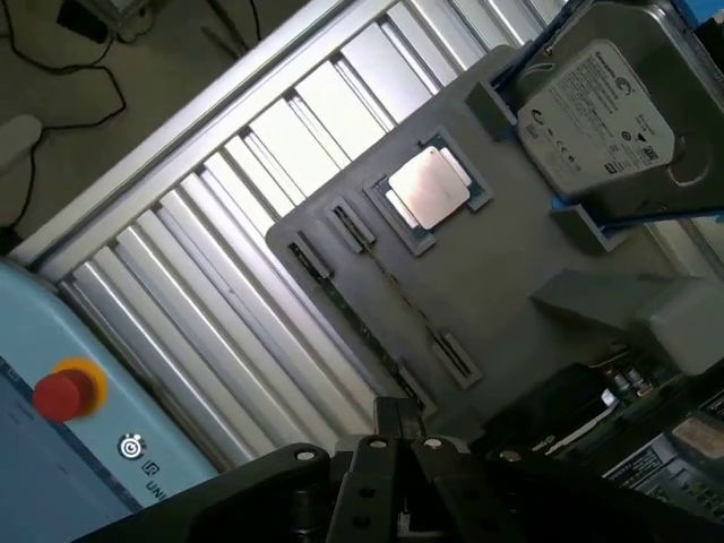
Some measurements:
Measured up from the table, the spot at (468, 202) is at 2 cm.
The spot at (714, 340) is 15 cm above the table.
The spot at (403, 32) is 0 cm above the table.
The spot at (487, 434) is 5 cm above the table.
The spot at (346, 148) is 0 cm above the table.
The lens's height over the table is 31 cm.
